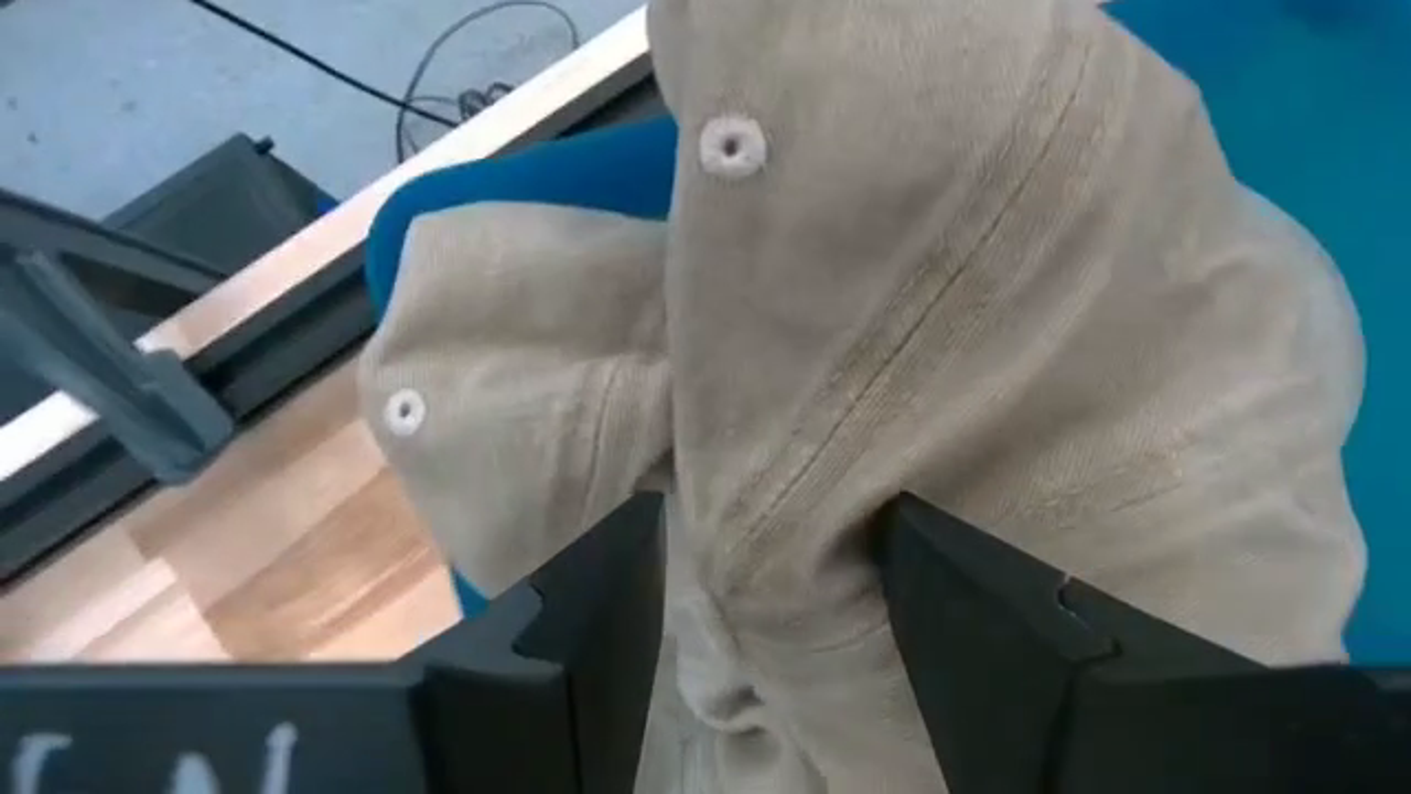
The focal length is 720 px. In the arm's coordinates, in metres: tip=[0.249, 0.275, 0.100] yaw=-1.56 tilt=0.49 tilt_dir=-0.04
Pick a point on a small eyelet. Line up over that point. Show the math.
Small eyelet: at (733, 135)
Spot straight below the gripper: (777, 528)
Error right in the image: about -0.007 m
Error up in the image: about 0.052 m
Image right, in the arm's axes = (cos(yaw), sin(yaw)) = (cos(-1.56), sin(-1.56)) = (0.011, -1.000)
Image up, in the arm's axes = (-sin(yaw), cos(yaw)) = (1.000, 0.011)
Move = error right * image right + error up * image up = -0.007 * (0.011, -1.000) + 0.052 * (1.000, 0.011) = (0.052, 0.008) m
Target = tip + move = (0.249, 0.275) + (0.052, 0.008) = (0.301, 0.283) m
Distance to move = sqrt(0.052^2 + 0.008^2) = 0.053 m
Lined up before the move (within 0.02 m)? 0.053 >= 0.02, so no
